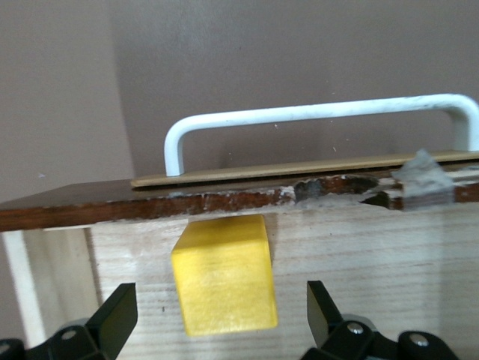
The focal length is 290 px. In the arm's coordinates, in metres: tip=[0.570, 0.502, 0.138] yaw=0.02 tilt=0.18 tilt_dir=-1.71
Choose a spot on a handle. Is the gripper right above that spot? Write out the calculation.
Handle: at (322, 111)
Spot straight below the gripper: (222, 286)
Error right in the picture: about 0.052 m
Error up in the picture: about 0.096 m
Picture right, in the arm's axes = (cos(yaw), sin(yaw)) = (cos(0.02), sin(0.02)) = (1.000, 0.020)
Picture up, in the arm's axes = (-sin(yaw), cos(yaw)) = (-0.020, 1.000)
Move = error right * picture right + error up * picture up = 0.052 * (1.000, 0.020) + 0.096 * (-0.020, 1.000) = (0.050, 0.097) m
Target = tip + move = (0.570, 0.502) + (0.050, 0.097) = (0.620, 0.599) m
Distance to move = sqrt(0.050^2 + 0.097^2) = 0.109 m
Lined up (within 0.02 m)? 0.109 >= 0.02, so no
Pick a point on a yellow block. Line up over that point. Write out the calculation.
Yellow block: at (223, 274)
Spot straight below the gripper: (222, 286)
Error right in the picture: about 0.003 m
Error up in the picture: about 0.025 m
Picture right, in the arm's axes = (cos(yaw), sin(yaw)) = (cos(0.02), sin(0.02)) = (1.000, 0.020)
Picture up, in the arm's axes = (-sin(yaw), cos(yaw)) = (-0.020, 1.000)
Move = error right * picture right + error up * picture up = 0.003 * (1.000, 0.020) + 0.025 * (-0.020, 1.000) = (0.003, 0.025) m
Target = tip + move = (0.570, 0.502) + (0.003, 0.025) = (0.573, 0.527) m
Distance to move = sqrt(0.003^2 + 0.025^2) = 0.025 m
Lined up before the move (within 0.02 m)? 0.025 >= 0.02, so no
